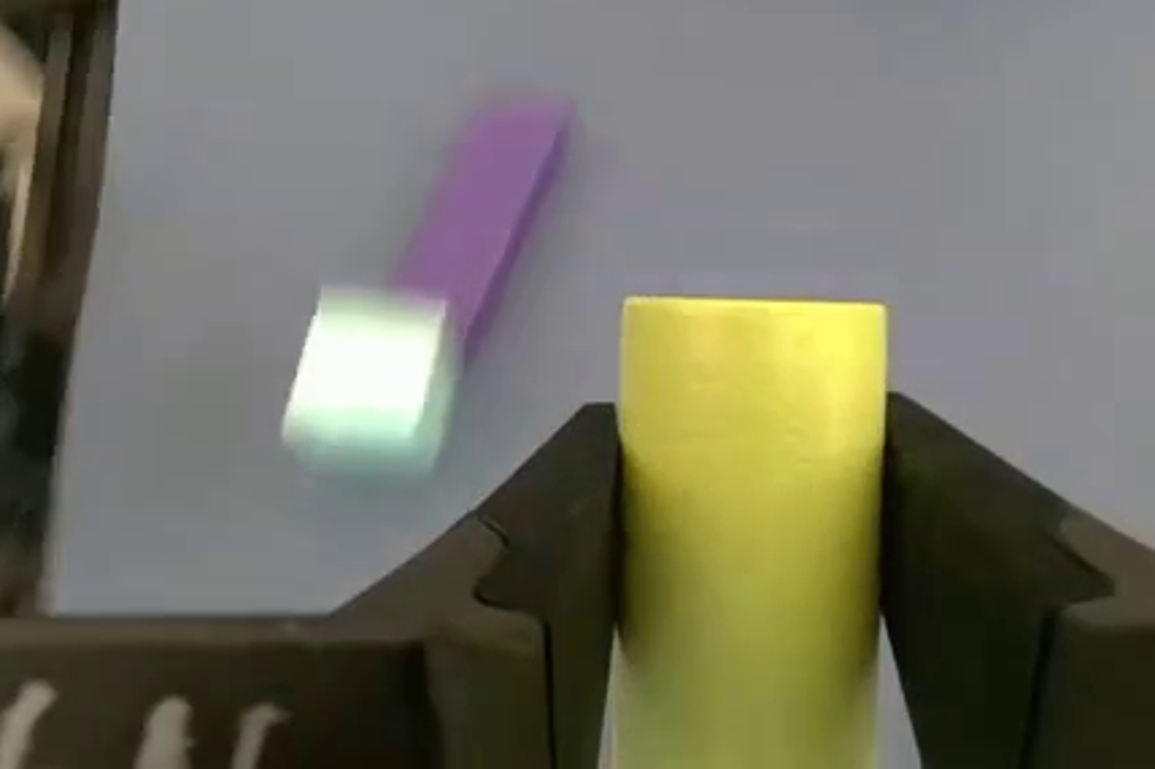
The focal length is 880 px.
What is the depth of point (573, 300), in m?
0.244
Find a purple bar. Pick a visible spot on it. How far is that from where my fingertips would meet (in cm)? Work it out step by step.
Where the fingertips would meet: pixel (725, 439), depth ≈ 10.9 cm
Purple bar: pixel (468, 238), depth ≈ 23.4 cm
Ahead = object depth − fingertip depth = 23.4 − 10.9 = 12.5 cm
Right of the fingertips ≈ -5.7 cm
Down from the fingertips ≈ -3.2 cm
Straight-line distance = √(ahead² + right² + down²) = √(12.5² + (-5.7)² + (-3.2)²) = 14.1 cm
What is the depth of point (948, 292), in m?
0.252
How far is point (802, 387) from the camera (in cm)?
8.8
